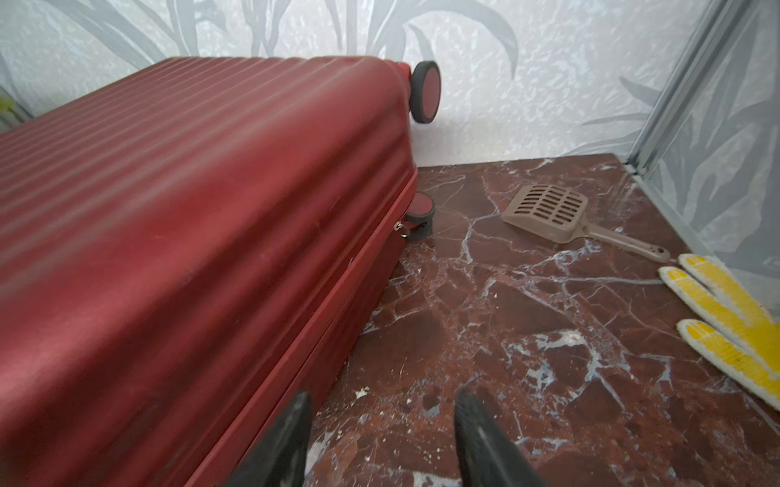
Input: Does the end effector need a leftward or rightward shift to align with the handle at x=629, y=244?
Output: To bring the tool in line with the handle at x=629, y=244, nudge it right.
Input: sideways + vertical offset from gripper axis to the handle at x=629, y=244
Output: To center the handle at x=629, y=244 on the tool axis, the gripper moves 0.325 meters to the right and 0.072 meters down.
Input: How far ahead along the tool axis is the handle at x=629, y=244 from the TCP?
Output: Along the tool axis, the handle at x=629, y=244 sits beyond the tool tip by 0.263 meters.
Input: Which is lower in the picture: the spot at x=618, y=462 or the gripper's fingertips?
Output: In the picture, the spot at x=618, y=462 appears lower than the gripper's fingertips.
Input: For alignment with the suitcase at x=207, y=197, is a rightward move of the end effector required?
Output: no
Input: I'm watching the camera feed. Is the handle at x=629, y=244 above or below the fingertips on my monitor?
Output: The handle at x=629, y=244 appears above the fingertips in the photo.
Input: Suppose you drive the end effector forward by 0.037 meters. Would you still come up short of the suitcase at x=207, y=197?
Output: yes
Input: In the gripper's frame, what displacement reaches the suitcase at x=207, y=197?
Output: Measured from the fingertips in gripper coordinates, the suitcase at x=207, y=197 lies 0.089 meters to the left, 0.047 meters up and 0.071 meters forward.
